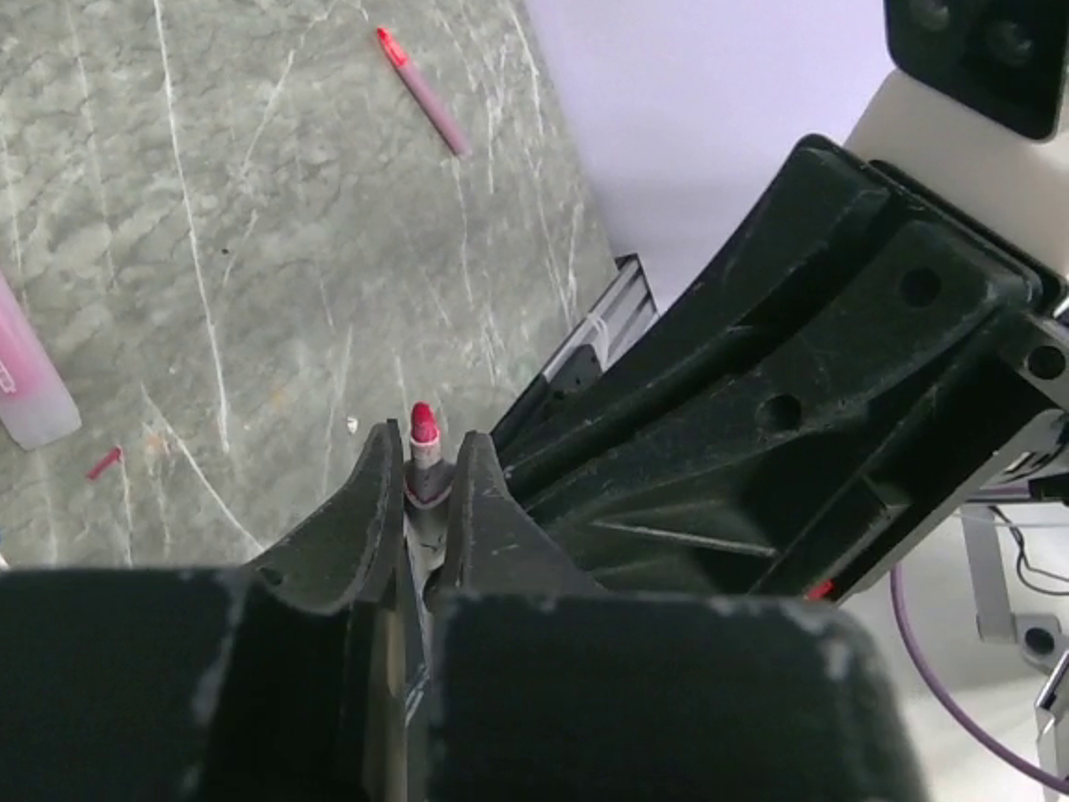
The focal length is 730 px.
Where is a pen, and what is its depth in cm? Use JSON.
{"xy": [439, 114], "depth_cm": 50.5}
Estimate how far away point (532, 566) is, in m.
0.080
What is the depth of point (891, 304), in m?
0.132
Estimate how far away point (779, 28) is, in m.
0.627
